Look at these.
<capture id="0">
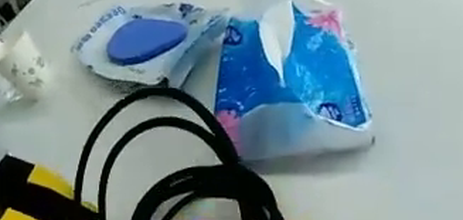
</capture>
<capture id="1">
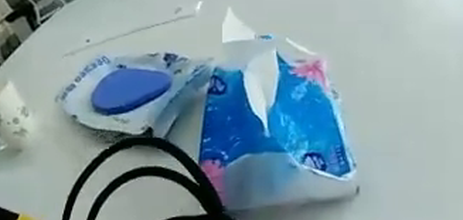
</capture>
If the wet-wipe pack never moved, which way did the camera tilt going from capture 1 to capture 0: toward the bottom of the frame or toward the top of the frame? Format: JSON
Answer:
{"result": "toward the bottom of the frame"}
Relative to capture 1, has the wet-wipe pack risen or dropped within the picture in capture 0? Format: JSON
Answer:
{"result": "risen"}
